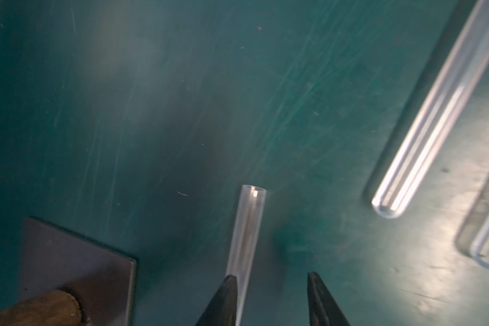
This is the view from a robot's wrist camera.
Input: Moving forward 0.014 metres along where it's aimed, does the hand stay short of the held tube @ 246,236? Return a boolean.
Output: True
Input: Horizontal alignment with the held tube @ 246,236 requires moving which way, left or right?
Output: Left
